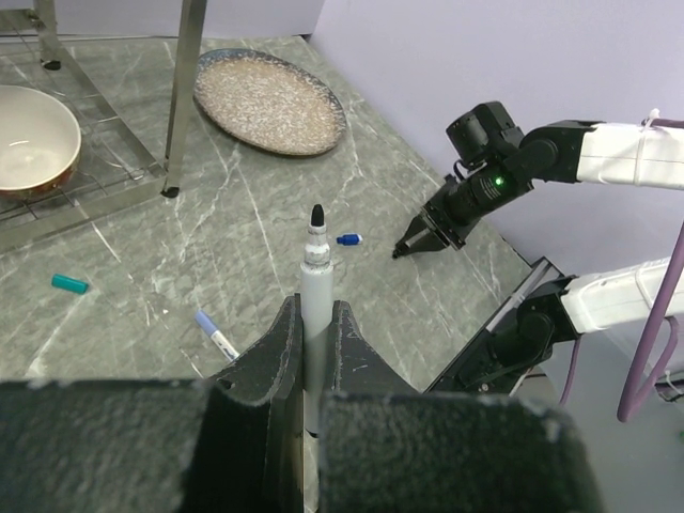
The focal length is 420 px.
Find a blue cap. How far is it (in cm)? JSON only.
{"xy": [203, 320], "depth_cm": 45.3}
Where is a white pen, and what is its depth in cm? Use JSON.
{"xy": [316, 266], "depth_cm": 11.1}
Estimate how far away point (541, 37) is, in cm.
67.0
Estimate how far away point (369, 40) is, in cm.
87.1
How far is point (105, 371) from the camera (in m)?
0.392
